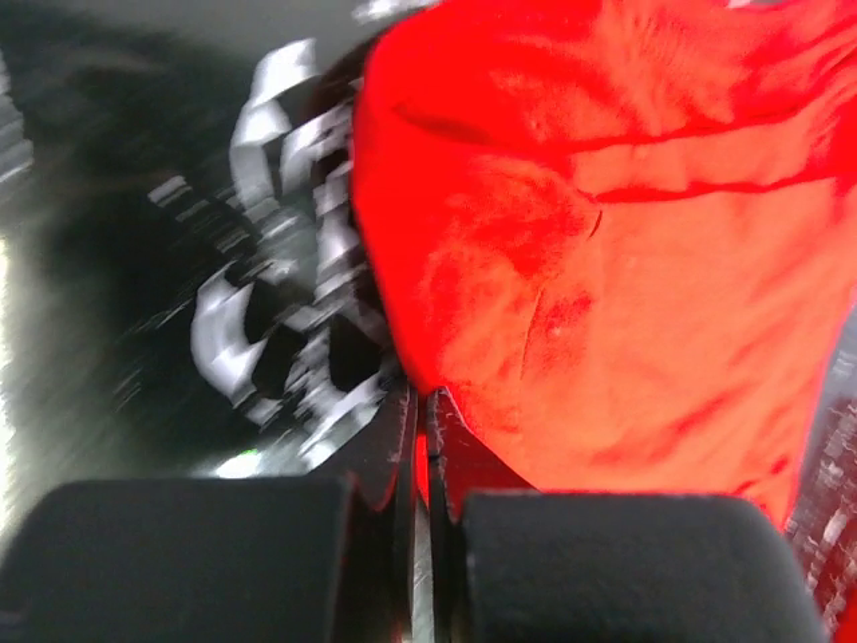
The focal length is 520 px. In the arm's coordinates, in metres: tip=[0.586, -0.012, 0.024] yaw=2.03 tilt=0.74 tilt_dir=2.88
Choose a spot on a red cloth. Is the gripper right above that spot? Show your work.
Red cloth: pixel (605, 197)
Spot straight below the gripper: (423, 394)
Gap right in the picture ≈ 0.067 m
Gap up in the picture ≈ 0.052 m
Picture right, in the arm's axes = (cos(yaw), sin(yaw)) = (cos(2.03), sin(2.03)) = (-0.443, 0.896)
Picture up, in the arm's axes = (-sin(yaw), cos(yaw)) = (-0.896, -0.443)
Move = gap right × picture right + gap up × picture up = 0.067 × (-0.443, 0.896) + 0.052 × (-0.896, -0.443) = (-0.076, 0.037) m
Goal = tip + move = (0.586, -0.012) + (-0.076, 0.037) = (0.510, 0.025) m
Length of the move = √((-0.076)² + 0.037²) = 0.085 m
Lined up (within 0.02 m)? 0.085 ≥ 0.02, so no
